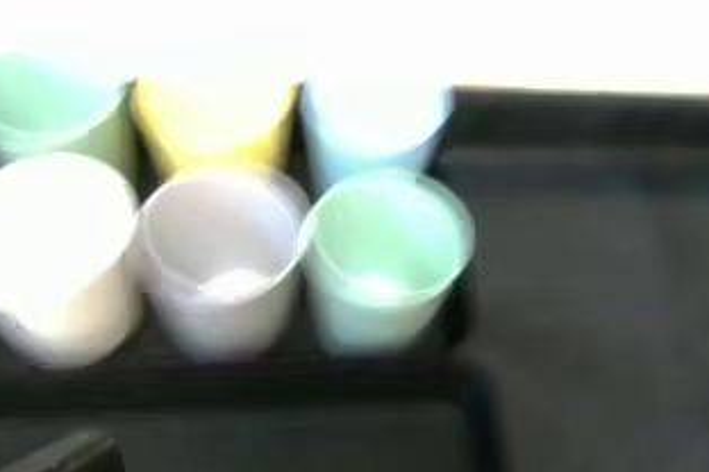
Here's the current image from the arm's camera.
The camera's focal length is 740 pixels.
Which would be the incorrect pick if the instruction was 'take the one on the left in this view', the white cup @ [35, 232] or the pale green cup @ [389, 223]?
the pale green cup

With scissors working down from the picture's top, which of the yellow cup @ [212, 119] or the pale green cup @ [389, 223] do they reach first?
the yellow cup

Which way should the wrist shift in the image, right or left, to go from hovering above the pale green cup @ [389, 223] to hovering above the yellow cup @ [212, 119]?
left

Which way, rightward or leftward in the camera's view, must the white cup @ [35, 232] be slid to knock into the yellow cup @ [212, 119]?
rightward

